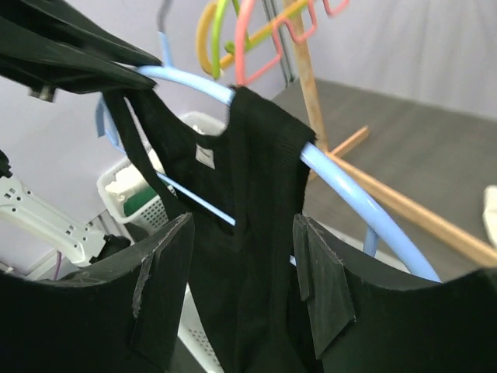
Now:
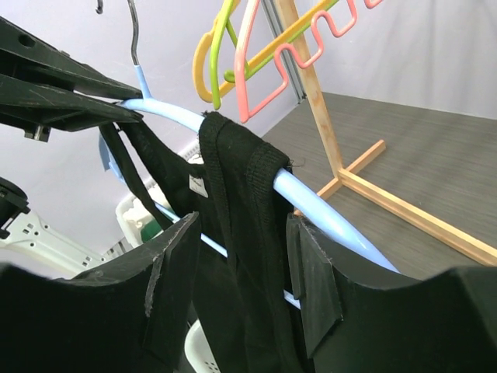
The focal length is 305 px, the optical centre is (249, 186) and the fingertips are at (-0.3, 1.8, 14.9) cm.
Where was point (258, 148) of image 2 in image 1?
[287, 122]
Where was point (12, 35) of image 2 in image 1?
out of view
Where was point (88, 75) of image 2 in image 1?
[107, 38]
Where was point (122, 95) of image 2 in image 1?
[139, 61]
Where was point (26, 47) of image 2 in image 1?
[47, 2]
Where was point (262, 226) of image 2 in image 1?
[282, 193]
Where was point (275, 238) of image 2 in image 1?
[292, 206]
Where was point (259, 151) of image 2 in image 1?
[289, 125]
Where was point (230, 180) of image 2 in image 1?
[253, 150]
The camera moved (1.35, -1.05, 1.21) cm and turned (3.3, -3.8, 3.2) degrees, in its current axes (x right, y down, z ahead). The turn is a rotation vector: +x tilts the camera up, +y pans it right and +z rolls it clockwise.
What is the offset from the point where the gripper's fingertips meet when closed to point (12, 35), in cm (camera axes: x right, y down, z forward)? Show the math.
Match in image 1: out of view, so can't triangulate
Estimated depth: about 19.7 cm
Right of the camera: about -15.5 cm
Down from the camera: about -9.8 cm
Offset = (right, down, depth) - fingertips = (-15.5, -9.8, 19.7) - (-0.3, 1.8, 14.9) = (-15.2, -11.6, 4.8) cm
Between the fingers? no
